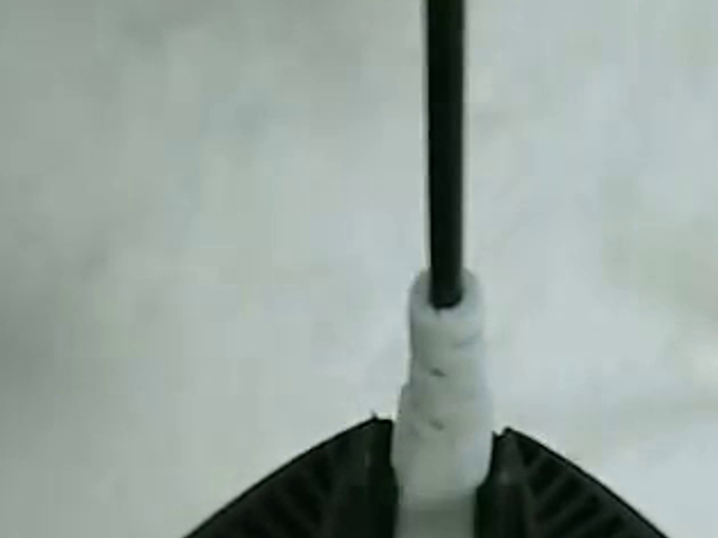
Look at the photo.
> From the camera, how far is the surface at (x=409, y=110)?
0.224 meters
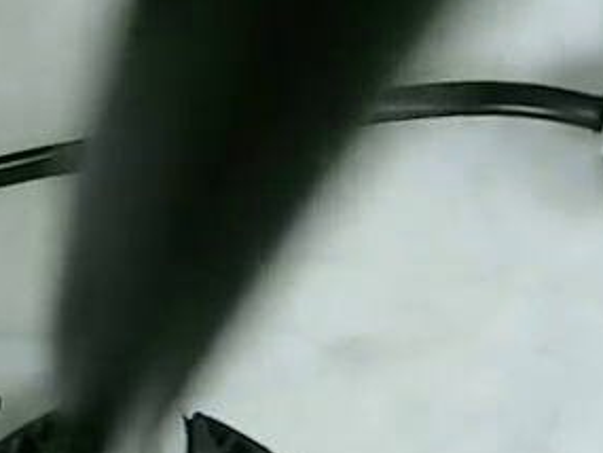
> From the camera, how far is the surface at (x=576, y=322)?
0.151 meters
